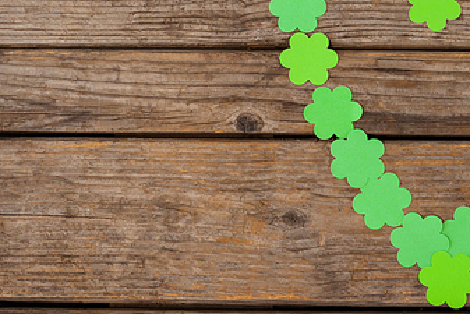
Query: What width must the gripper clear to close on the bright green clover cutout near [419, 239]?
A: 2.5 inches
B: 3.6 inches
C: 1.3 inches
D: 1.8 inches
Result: D: 1.8 inches
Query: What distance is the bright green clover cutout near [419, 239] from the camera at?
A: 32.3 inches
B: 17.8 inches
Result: B: 17.8 inches
